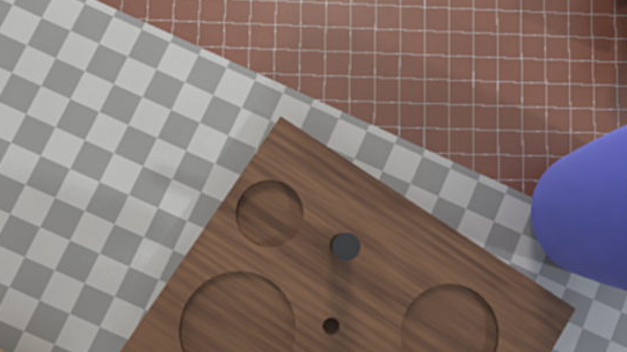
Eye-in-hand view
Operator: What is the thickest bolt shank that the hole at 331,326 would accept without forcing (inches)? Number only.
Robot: 0.3
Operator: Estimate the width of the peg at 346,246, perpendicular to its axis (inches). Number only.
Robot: 0.4
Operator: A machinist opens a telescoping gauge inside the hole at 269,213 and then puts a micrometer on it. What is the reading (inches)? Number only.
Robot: 1.1
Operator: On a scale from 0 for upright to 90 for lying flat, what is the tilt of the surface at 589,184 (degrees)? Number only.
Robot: 2
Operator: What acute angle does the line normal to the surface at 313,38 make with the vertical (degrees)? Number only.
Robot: 0
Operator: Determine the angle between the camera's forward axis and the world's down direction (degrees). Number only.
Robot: 6
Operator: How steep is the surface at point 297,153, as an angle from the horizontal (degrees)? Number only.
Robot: 0
